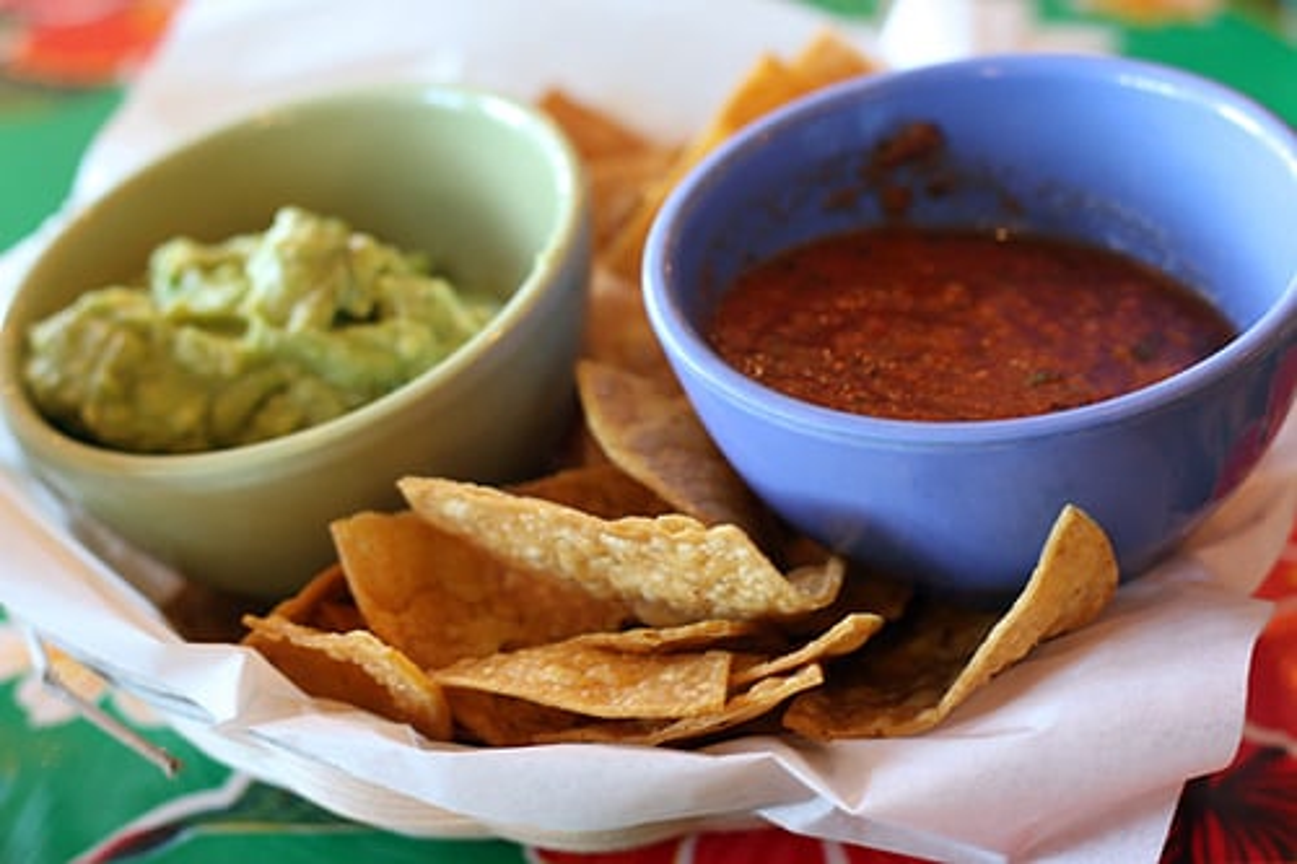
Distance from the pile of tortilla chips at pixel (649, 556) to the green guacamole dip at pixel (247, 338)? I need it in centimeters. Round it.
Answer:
10 cm
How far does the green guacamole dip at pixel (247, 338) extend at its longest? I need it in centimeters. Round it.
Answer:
9 cm
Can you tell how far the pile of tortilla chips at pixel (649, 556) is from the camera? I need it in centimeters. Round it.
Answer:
38 cm
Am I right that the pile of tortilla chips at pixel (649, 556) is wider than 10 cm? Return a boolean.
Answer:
true
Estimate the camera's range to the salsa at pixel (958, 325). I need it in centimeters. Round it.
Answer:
41 cm
